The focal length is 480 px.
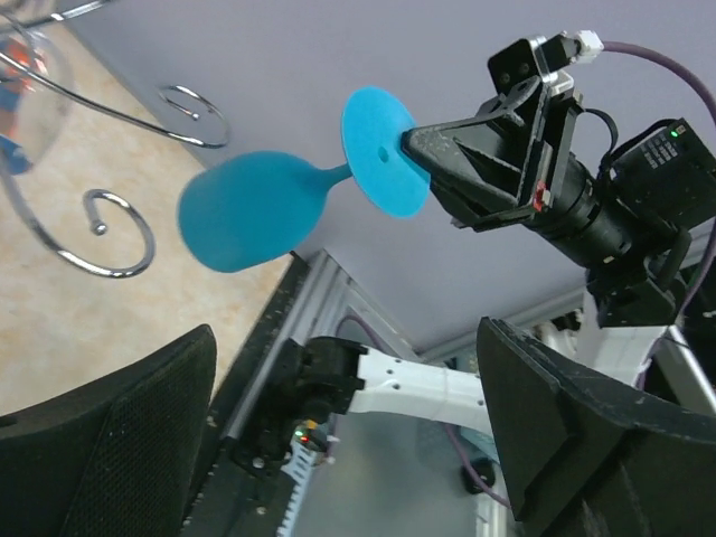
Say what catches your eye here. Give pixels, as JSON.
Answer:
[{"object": "blue glass", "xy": [262, 207]}]

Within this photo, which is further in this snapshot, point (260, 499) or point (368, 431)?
point (368, 431)

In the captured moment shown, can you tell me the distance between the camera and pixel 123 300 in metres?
0.550

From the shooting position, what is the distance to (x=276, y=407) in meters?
0.607

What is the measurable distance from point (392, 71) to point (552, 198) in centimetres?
42.8

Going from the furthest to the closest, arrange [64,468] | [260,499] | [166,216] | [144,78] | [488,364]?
[144,78], [166,216], [260,499], [488,364], [64,468]

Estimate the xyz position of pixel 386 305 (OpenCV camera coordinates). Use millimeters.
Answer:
(54, 71, 920)

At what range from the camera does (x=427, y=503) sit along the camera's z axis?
0.791 meters

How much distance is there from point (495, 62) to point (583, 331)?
26.3cm

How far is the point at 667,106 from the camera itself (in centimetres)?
60.3

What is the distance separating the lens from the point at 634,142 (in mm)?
351

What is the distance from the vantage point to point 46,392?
17.81 inches

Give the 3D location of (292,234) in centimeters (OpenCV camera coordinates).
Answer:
(-4.4, -2.3, 32.8)

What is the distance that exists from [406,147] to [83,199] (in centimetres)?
45.6

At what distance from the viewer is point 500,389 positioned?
0.123 metres

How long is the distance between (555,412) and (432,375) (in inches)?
19.29

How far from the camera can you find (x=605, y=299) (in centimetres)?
39.9

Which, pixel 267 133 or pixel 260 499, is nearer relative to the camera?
pixel 260 499
